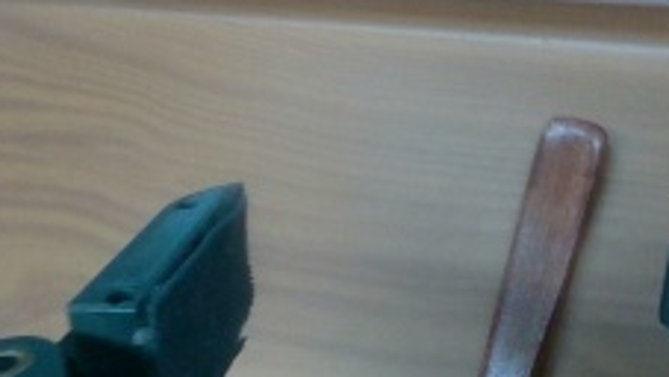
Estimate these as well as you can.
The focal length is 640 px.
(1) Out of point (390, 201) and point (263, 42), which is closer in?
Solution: Pretty sure it's point (390, 201).
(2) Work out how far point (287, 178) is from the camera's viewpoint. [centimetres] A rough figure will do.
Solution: 19 centimetres from the camera.
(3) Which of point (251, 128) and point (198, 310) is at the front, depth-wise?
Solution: Point (198, 310) is the nearer one.
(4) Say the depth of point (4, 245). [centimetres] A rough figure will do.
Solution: Approximately 24 centimetres.
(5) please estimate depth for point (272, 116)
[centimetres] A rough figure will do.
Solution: I'd estimate 20 centimetres.
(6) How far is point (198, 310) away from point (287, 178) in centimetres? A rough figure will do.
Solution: I get 11 centimetres.
